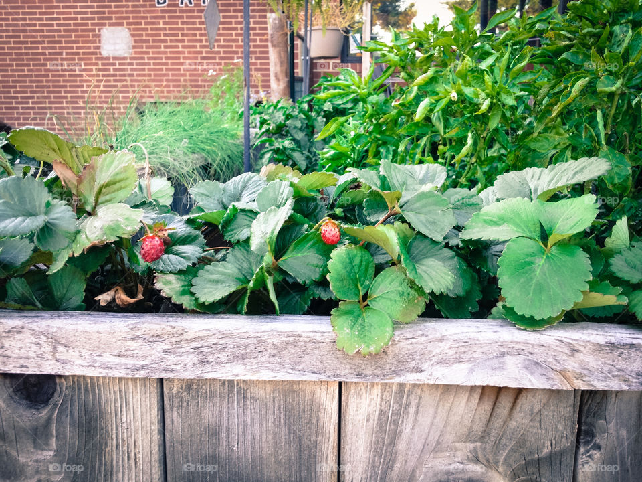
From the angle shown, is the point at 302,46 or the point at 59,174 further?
the point at 302,46

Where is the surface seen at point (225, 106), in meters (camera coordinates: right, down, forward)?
(-1.06, -1.49, 5.51)

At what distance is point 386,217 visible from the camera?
2.20 feet

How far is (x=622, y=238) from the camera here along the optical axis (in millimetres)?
657

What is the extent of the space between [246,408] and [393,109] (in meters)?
1.01

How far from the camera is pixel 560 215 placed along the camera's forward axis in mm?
609

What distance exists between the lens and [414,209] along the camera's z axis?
654mm

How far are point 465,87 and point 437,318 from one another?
1.71 feet

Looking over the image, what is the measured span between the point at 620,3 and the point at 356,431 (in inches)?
33.5

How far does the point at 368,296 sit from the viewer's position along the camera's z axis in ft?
2.01

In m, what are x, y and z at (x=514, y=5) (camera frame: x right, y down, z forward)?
(1.92, -2.33, 4.91)

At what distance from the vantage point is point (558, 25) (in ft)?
3.13

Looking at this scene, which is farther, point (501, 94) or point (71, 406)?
point (501, 94)

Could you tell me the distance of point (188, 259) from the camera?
2.18 feet

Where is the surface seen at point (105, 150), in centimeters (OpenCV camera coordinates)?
(-33, -14, 75)

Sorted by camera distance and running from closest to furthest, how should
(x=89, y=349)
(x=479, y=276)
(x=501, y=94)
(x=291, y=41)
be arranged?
(x=89, y=349)
(x=479, y=276)
(x=501, y=94)
(x=291, y=41)

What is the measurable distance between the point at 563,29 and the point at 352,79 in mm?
778

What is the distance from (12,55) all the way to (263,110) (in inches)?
257

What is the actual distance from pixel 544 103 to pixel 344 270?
2.23 ft

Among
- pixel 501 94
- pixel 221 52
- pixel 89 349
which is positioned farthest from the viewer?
pixel 221 52

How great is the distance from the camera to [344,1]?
10.7 ft

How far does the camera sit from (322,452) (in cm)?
65

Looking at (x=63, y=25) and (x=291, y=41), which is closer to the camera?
(x=291, y=41)
